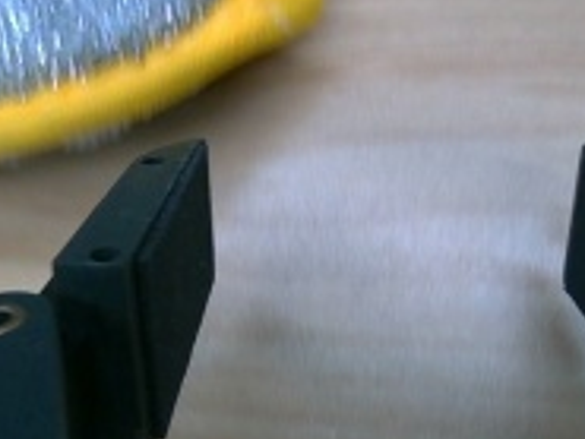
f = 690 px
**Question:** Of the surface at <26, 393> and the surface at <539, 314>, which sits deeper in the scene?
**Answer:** Farther: the surface at <539, 314>

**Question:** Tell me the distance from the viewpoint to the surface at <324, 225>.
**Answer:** I'd estimate 126 mm.

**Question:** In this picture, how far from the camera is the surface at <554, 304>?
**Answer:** That's 115 mm.

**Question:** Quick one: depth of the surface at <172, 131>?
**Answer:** 138 mm, roughly.

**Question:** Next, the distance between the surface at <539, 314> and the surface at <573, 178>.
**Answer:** roughly 27 mm

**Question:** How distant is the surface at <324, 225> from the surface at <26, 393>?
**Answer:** Roughly 74 mm in a straight line.

